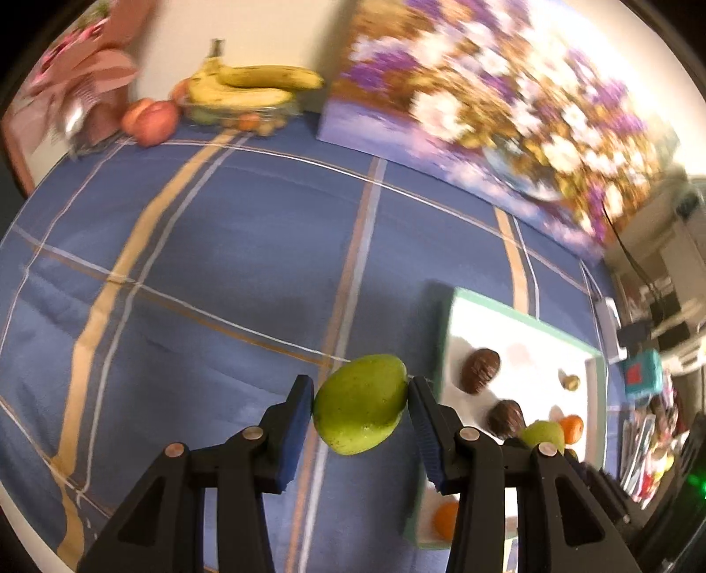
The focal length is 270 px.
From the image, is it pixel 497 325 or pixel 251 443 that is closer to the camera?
pixel 251 443

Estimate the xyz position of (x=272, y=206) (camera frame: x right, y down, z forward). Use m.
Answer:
(-0.088, -0.107, 0.260)

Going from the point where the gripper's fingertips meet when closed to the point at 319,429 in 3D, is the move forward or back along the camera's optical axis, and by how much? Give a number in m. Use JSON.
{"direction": "back", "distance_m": 0.024}

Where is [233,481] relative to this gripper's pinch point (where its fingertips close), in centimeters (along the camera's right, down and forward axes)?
(-3.1, 0.9, -7.7)

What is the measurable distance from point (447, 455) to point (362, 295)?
186 mm

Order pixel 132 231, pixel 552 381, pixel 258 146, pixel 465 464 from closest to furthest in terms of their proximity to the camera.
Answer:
1. pixel 465 464
2. pixel 132 231
3. pixel 552 381
4. pixel 258 146

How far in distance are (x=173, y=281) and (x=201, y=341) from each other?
66mm

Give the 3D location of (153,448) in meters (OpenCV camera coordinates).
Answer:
(-0.156, 0.107, 0.144)

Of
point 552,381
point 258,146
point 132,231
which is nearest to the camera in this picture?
point 132,231

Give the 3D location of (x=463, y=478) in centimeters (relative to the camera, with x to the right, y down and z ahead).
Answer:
(2.9, 4.7, 6.0)

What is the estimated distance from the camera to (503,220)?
14.27 inches

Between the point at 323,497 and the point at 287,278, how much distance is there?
18.4 centimetres

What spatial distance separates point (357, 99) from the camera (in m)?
0.28

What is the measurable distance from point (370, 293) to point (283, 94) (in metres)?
0.31

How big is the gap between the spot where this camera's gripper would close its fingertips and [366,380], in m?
0.02

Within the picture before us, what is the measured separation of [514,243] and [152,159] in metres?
0.54

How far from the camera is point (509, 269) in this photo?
12.14 inches

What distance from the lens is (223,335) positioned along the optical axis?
198mm

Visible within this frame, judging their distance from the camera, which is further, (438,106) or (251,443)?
(438,106)

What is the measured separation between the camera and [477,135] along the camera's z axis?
0.963ft

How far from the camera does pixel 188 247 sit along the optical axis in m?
0.22

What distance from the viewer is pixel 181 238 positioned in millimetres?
220

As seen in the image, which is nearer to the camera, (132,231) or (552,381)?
(132,231)

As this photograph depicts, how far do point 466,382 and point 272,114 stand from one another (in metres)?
0.41

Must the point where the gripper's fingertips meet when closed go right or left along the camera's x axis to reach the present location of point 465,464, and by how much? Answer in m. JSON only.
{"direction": "right", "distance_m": 0.032}

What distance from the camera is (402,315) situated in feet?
0.81

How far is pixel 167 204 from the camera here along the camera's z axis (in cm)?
23.0
